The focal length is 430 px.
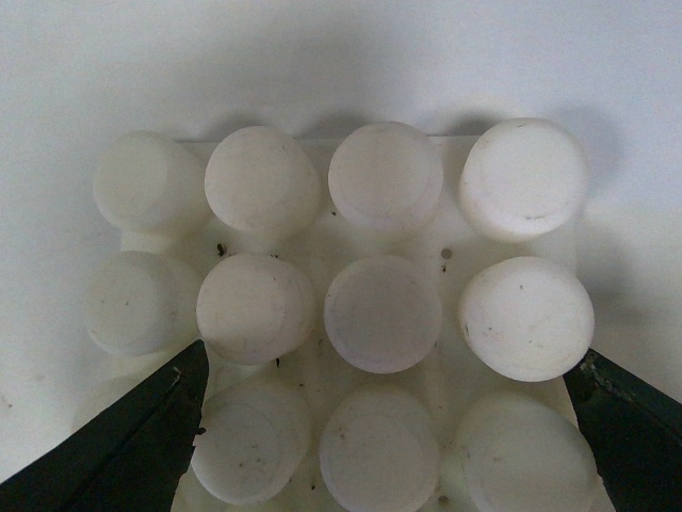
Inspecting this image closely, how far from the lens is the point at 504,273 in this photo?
84 millimetres

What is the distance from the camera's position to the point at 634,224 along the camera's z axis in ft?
0.35

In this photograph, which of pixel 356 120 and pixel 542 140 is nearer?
pixel 542 140

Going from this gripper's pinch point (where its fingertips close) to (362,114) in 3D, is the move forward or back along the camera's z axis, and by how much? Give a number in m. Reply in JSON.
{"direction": "forward", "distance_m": 0.022}

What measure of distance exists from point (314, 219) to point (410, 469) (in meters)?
0.06

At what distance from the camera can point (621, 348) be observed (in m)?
0.10

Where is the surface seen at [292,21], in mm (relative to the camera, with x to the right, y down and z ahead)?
(-15, -73, 129)

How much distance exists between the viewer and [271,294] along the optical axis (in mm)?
92

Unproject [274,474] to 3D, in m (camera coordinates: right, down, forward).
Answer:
(-0.014, 0.045, 0.089)

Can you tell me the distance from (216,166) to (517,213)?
6.6 cm

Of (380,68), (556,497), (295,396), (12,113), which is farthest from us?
(12,113)

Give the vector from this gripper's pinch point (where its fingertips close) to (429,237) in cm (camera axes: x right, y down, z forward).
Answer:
(1.4, -2.8, 0.4)

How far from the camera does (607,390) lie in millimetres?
84

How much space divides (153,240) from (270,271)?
0.133ft

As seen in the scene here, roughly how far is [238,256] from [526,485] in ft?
0.25

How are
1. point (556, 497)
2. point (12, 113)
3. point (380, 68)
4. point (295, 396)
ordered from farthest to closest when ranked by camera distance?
point (12, 113), point (380, 68), point (295, 396), point (556, 497)

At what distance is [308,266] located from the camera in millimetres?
109

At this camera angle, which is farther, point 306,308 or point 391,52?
point 391,52

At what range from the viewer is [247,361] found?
9.2 centimetres

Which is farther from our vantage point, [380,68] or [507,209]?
[380,68]

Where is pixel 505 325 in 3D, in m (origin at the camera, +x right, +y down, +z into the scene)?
(0.032, 0.013, 0.082)

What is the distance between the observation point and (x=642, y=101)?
108 millimetres

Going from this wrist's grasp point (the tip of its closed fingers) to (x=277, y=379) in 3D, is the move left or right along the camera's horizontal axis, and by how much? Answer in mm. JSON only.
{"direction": "left", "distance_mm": 24}

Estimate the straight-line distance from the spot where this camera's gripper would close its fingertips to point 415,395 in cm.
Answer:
1.4

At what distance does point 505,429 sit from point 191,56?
13.8cm

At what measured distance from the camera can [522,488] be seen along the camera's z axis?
81mm

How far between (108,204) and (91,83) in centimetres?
6.9
